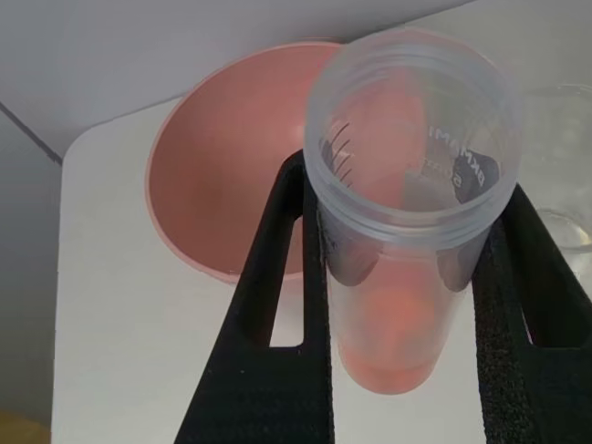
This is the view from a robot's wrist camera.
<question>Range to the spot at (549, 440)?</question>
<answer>65 mm</answer>
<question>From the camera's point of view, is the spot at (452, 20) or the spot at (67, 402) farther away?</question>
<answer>The spot at (452, 20)</answer>
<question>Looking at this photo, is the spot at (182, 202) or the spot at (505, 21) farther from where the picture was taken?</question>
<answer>The spot at (505, 21)</answer>
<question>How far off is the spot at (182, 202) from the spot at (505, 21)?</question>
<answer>260 mm</answer>
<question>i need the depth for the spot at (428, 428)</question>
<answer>297 mm</answer>
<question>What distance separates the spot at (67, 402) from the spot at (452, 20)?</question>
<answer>359 mm</answer>
